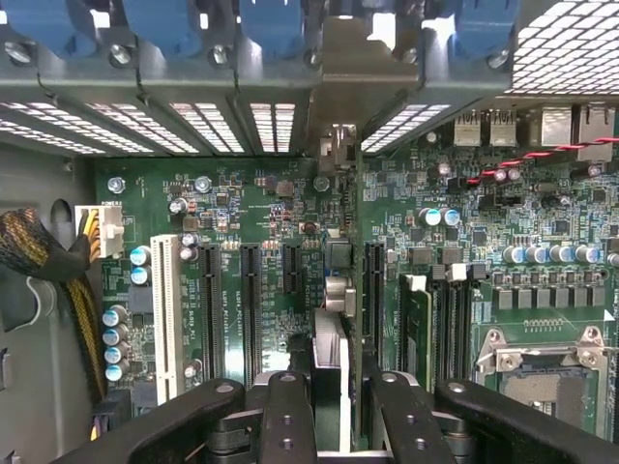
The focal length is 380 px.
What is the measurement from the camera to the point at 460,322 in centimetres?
19.6

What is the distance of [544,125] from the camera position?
0.17m

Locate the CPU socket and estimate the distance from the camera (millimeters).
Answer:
(541, 376), 204 millimeters

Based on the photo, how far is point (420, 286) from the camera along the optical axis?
0.18 meters

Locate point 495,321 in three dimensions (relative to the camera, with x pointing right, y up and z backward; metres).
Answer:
(0.100, -0.045, -0.203)

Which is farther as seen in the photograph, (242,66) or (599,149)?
(599,149)

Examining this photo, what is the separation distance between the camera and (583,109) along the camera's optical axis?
0.550 feet

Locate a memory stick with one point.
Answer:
[415, 329]

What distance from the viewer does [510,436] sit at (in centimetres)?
8.6

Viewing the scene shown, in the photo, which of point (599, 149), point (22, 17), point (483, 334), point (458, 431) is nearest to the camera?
point (22, 17)

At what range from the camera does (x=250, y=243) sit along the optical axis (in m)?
0.19

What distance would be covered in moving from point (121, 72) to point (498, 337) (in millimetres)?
208

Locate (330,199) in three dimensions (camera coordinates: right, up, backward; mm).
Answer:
(11, 19, -192)

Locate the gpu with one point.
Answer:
[333, 290]

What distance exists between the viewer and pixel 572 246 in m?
0.20

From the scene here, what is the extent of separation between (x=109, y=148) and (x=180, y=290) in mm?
73

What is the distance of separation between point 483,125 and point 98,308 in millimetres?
205

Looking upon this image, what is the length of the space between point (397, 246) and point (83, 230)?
144 mm

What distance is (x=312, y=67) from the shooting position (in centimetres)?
8.2

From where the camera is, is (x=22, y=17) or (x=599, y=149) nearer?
(x=22, y=17)
